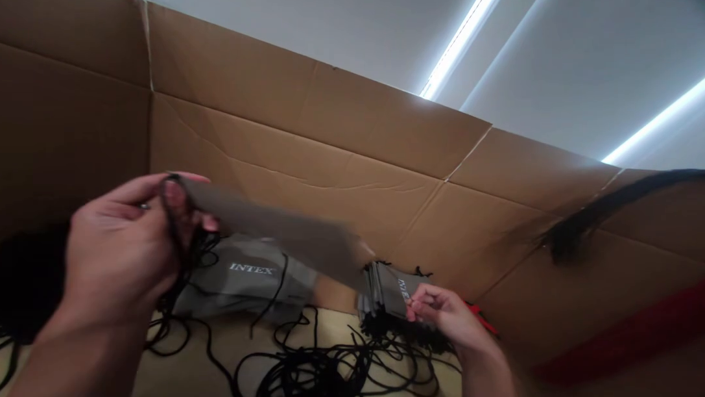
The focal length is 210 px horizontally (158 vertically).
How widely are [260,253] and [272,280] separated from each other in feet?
0.312

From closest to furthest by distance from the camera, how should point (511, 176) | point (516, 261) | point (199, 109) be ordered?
point (199, 109) → point (511, 176) → point (516, 261)

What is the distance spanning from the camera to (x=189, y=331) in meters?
0.312

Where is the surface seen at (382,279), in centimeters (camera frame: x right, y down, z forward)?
(8.1, 28.9, 53.8)

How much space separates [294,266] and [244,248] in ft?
0.443

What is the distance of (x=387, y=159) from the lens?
0.508 metres

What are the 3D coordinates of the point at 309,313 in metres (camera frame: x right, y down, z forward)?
(-0.097, 0.343, 0.434)

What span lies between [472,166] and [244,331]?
2.192ft

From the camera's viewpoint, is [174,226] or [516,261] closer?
[174,226]

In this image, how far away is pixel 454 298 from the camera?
0.330m

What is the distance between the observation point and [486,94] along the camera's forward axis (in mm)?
544

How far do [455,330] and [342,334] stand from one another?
0.836 feet

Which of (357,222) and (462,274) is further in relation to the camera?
(462,274)

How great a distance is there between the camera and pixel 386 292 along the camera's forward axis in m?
0.489

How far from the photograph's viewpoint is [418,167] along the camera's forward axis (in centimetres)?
52.5

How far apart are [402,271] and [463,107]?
0.627 metres

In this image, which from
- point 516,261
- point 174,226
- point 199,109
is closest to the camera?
point 174,226

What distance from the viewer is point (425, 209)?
581 millimetres

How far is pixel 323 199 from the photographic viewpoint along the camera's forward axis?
553 millimetres

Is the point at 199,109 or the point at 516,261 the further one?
the point at 516,261

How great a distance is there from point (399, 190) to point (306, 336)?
47.8cm

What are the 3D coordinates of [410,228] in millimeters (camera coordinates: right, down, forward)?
(169, 118, 606)

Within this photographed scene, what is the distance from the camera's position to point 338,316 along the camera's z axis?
45.6 centimetres
